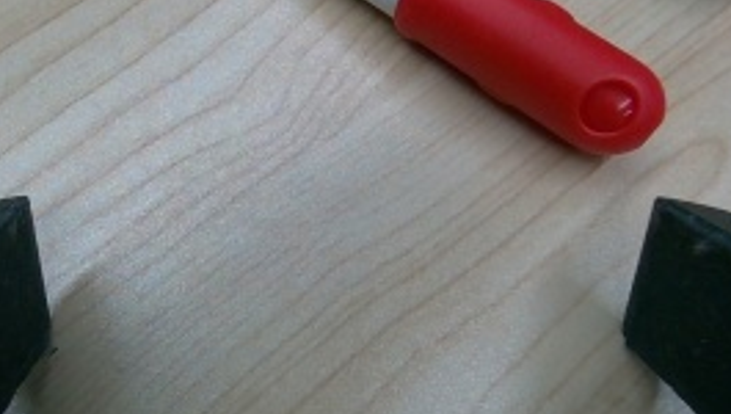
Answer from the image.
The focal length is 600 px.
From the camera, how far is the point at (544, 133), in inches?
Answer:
It's 4.5 inches away.
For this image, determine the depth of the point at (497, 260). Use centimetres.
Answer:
10.2 centimetres or so.
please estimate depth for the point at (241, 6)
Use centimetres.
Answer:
Roughly 12.0 centimetres.
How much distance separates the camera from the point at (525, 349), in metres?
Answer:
It's 0.096 metres away.
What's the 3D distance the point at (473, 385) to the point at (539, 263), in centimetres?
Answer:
2.4 centimetres
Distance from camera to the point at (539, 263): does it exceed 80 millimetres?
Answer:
yes
